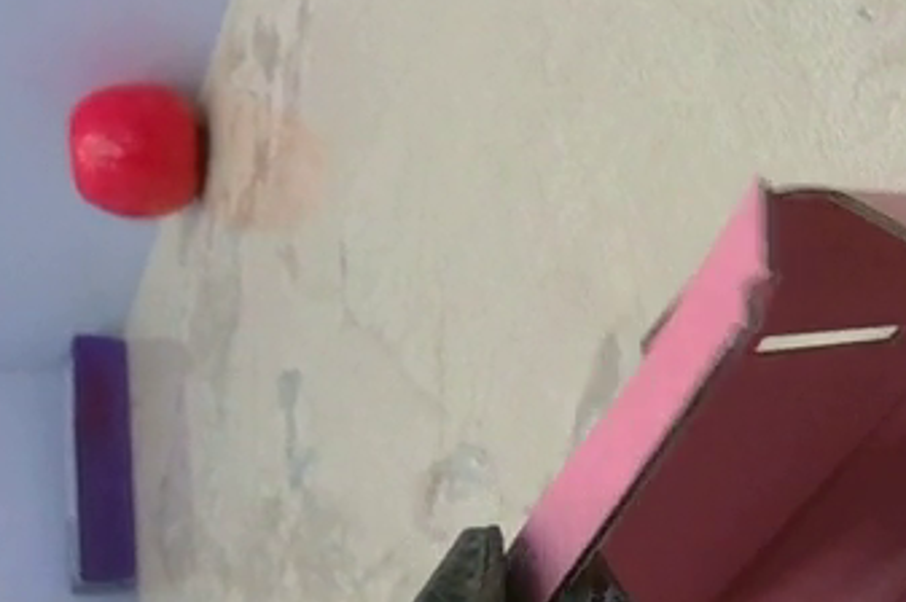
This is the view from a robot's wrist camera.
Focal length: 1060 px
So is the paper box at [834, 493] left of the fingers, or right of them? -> Right.
